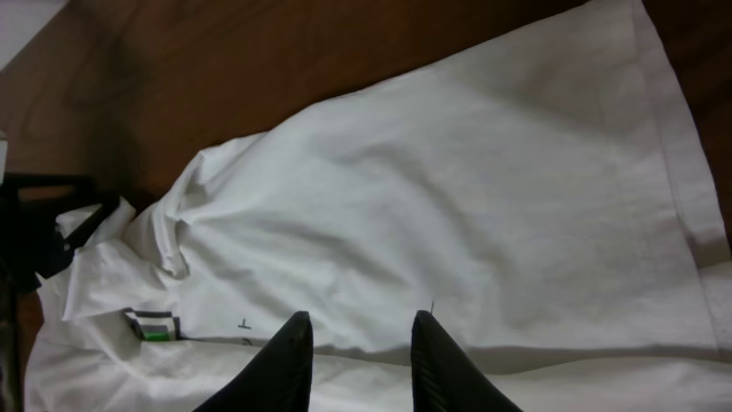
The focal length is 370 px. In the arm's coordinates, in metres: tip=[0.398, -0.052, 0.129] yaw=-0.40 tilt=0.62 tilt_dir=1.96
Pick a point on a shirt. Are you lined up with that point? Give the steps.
Shirt: pixel (458, 206)
Going straight down, the gripper lands at: (469, 262)
Error right in the picture: about -0.006 m
Error up in the picture: about 0.033 m
Picture right, in the arm's axes = (cos(yaw), sin(yaw)) = (cos(-0.40), sin(-0.40)) = (0.921, -0.389)
Picture up, in the arm's axes = (-sin(yaw), cos(yaw)) = (0.389, 0.921)
Move = error right * picture right + error up * picture up = -0.006 * (0.921, -0.389) + 0.033 * (0.389, 0.921) = (0.007, 0.033) m
New position = tip + move = (0.398, -0.052) + (0.007, 0.033) = (0.405, -0.019) m
Distance to move = sqrt(0.007^2 + 0.033^2) = 0.034 m
Lined up (within 0.02 m)? 0.034 >= 0.02, so no
